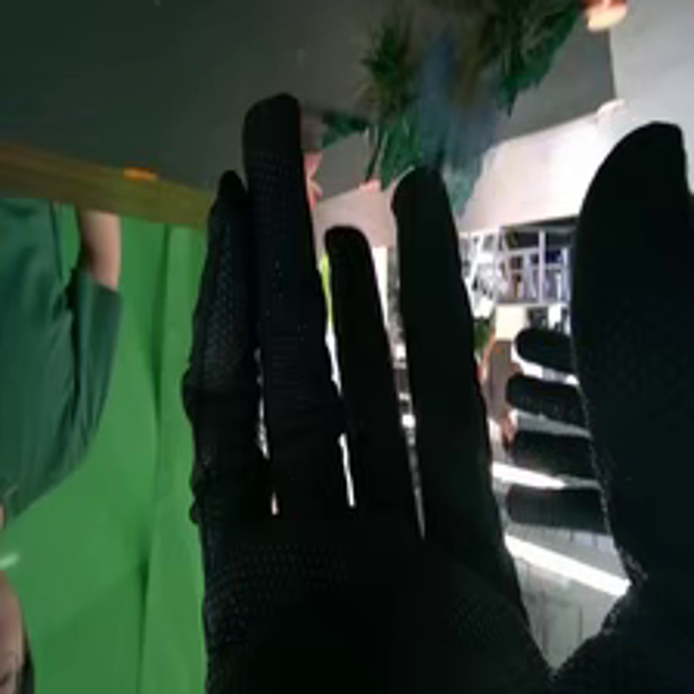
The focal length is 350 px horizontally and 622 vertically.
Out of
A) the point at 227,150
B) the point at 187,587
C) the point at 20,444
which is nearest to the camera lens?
the point at 227,150

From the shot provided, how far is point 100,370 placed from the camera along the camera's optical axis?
67.8cm

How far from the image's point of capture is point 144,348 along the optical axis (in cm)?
128.5

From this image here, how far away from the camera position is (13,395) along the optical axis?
23.21 inches

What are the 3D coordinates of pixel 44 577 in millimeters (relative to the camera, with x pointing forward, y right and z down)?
(1048, -922, 396)

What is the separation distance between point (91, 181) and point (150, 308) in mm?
1183

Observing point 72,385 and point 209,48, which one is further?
point 72,385

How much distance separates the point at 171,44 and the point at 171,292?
1373mm

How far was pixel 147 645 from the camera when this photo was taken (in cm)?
129.8

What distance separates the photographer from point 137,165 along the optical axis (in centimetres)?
24.9

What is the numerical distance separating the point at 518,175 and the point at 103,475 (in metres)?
1.359

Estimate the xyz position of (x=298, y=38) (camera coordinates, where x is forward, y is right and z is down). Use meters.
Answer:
(0.151, -0.022, -0.074)

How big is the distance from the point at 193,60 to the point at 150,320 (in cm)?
133.1

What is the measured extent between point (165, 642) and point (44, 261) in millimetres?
1044

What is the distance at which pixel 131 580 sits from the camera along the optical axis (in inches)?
49.47

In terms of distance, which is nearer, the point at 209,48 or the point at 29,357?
the point at 209,48

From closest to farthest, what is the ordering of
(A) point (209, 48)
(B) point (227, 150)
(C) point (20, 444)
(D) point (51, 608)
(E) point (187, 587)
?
(A) point (209, 48) → (B) point (227, 150) → (C) point (20, 444) → (D) point (51, 608) → (E) point (187, 587)

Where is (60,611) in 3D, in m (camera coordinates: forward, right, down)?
(1.082, -0.903, 0.468)

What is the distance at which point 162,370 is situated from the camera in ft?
4.428

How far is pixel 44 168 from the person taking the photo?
241mm

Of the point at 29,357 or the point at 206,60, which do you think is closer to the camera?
the point at 206,60

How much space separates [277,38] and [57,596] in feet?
4.506

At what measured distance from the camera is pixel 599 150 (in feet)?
0.816
